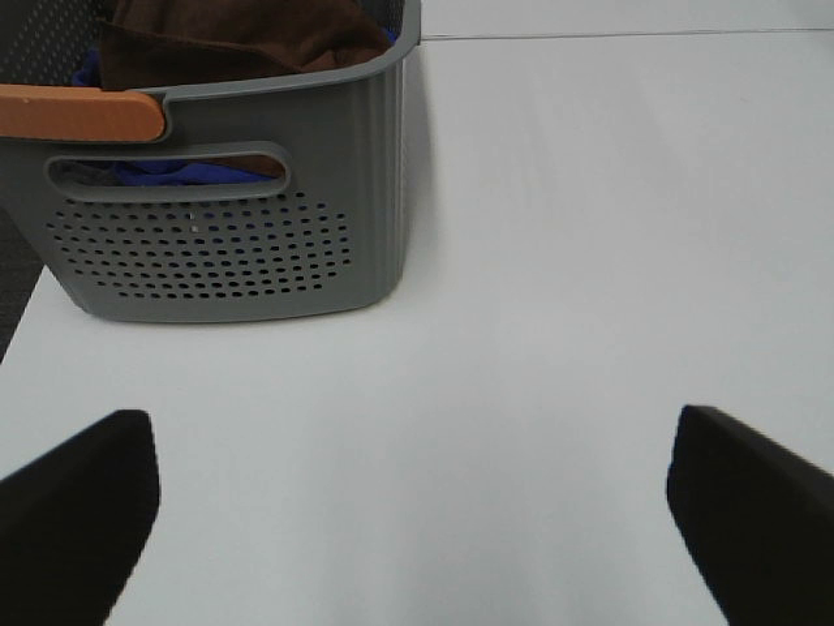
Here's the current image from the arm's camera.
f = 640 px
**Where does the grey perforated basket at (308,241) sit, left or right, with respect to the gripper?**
left

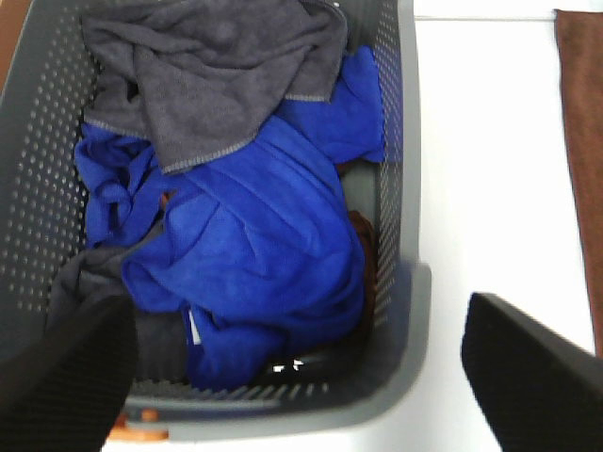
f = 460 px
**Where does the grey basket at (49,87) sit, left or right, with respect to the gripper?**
left

